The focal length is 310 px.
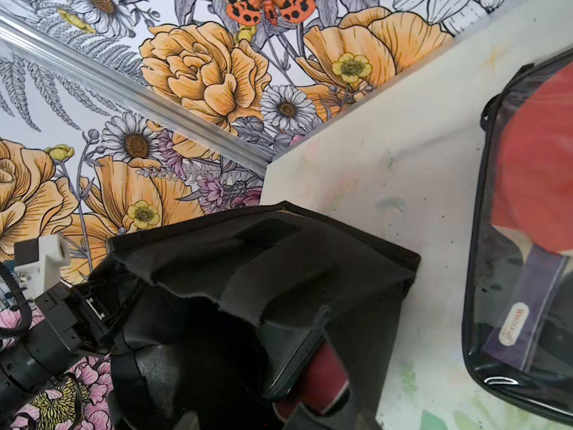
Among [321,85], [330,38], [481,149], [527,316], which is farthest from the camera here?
[321,85]

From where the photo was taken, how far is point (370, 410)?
0.24 metres

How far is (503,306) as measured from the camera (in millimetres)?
267

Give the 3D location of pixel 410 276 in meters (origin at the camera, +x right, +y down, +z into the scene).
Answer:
(0.139, 0.067, 0.353)

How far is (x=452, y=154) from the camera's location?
0.39 meters

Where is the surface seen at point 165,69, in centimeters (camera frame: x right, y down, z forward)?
(-24.3, -26.5, 63.8)

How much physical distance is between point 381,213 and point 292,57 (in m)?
0.31

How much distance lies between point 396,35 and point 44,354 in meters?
0.59

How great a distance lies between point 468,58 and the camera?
0.42m

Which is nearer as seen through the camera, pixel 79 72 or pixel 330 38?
pixel 330 38

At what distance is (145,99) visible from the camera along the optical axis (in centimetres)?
68.8

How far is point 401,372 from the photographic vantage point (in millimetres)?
337

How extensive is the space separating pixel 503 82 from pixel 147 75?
0.61 m

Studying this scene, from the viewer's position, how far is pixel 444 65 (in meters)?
0.45

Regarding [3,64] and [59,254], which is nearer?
[59,254]

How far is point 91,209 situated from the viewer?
597 millimetres

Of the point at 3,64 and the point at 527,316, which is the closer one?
the point at 527,316

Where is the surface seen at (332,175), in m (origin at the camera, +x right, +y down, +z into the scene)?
(0.080, -0.062, 0.569)

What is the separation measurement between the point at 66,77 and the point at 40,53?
0.05 metres

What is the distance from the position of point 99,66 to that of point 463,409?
79.0 centimetres

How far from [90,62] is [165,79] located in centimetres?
14.5

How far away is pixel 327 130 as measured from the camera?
63.7cm

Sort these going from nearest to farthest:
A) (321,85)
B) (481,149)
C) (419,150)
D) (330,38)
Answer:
(481,149)
(419,150)
(330,38)
(321,85)
